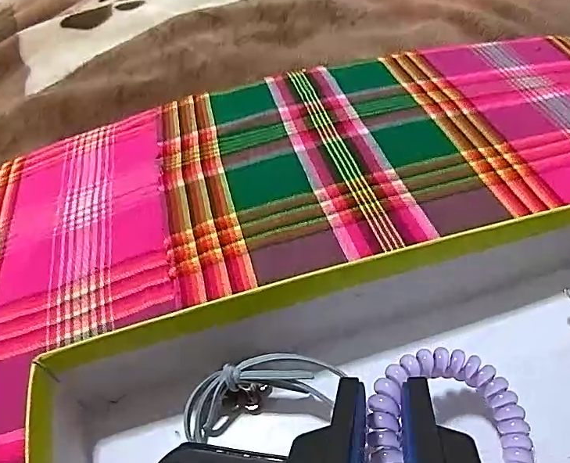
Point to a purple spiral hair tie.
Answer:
(500, 407)

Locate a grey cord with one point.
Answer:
(237, 393)

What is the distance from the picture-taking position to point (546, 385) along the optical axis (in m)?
0.135

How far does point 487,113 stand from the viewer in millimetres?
248

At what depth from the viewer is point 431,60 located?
0.298m

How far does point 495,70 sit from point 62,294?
0.934ft

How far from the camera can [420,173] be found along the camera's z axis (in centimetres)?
21.9

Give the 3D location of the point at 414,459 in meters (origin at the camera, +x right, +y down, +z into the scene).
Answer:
(0.023, 0.042, 0.079)

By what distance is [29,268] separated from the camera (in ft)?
0.694

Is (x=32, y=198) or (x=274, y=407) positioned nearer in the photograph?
(x=274, y=407)

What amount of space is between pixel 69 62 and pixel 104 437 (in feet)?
1.626

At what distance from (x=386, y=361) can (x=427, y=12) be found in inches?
17.99

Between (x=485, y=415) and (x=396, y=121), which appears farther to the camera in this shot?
(x=396, y=121)

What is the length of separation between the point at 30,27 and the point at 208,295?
639 millimetres

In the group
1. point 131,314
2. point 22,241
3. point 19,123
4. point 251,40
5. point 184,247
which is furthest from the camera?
point 251,40

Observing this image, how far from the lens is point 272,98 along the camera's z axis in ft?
0.912

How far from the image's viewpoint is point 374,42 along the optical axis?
46.3 centimetres

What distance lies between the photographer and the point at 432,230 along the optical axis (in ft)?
0.638

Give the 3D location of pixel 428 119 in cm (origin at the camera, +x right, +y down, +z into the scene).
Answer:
(7.5, -6.2, 24.7)

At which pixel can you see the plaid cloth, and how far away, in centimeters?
(315,159), 23.5 centimeters
